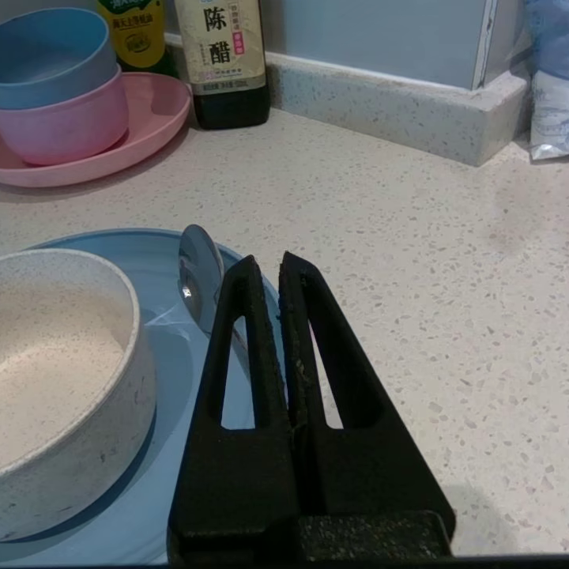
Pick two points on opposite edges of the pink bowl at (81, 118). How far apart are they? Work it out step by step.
Physical size ≈ 10.0 cm
Edges: (5, 141), (127, 105)
Apparent size = √((127 - 5)² + (141 - 105)²) = 127 px
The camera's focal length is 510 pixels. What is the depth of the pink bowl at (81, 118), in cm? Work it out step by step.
Depth = focal length × physical size / apparent size = 510 × 10.0 / 127 = 40.2 cm
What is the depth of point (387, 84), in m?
0.365
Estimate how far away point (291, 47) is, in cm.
42.6
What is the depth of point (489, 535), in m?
0.168
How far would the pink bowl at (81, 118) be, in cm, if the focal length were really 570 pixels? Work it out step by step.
Depth = focal length × physical size / apparent size = 570 × 10.0 / 127 = 44.9 cm
